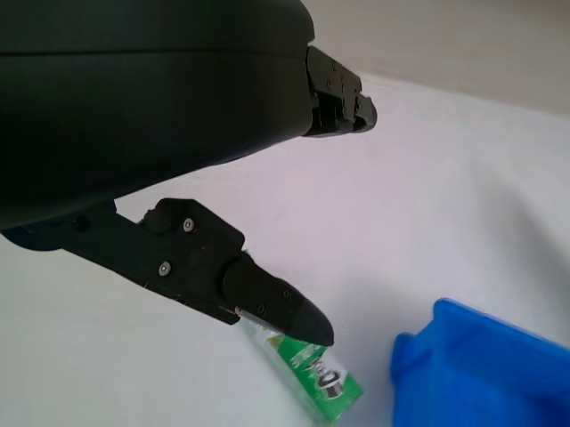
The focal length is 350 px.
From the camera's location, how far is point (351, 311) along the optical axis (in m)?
0.293

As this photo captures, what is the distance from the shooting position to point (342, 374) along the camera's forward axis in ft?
0.780

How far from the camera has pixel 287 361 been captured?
23.5 cm

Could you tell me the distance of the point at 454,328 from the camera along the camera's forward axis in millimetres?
260

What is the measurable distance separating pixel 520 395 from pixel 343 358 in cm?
15.5

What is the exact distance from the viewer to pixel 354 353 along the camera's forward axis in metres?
0.278

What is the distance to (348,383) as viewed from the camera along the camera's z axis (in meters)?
0.235

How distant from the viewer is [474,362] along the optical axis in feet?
0.920

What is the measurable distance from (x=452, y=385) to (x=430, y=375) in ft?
0.304

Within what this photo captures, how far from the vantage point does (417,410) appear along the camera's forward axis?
0.222 meters

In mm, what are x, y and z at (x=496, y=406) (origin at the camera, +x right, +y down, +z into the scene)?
(174, 161, 282)

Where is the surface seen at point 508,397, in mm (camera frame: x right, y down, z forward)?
(187, 156, 287)

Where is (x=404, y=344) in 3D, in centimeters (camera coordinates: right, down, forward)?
(9.8, 10.9, 28.0)

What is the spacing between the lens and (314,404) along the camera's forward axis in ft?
0.736

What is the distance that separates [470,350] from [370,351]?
77 millimetres
